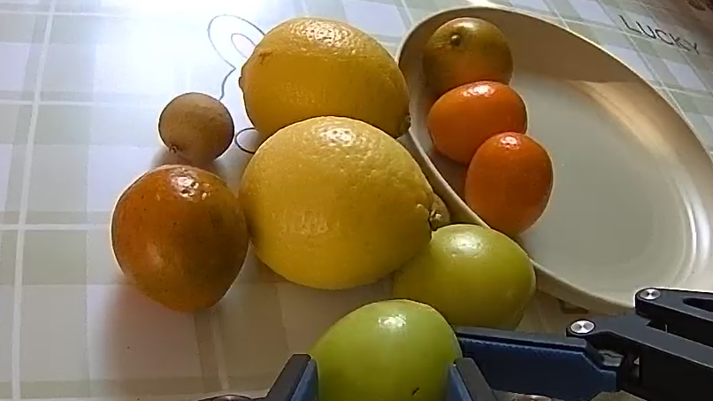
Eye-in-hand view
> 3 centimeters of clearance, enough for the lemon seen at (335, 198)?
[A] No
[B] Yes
[A]
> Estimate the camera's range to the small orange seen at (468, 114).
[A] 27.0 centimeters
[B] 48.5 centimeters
[A]
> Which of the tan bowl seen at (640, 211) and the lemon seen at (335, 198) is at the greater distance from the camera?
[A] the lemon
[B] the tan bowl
[B]
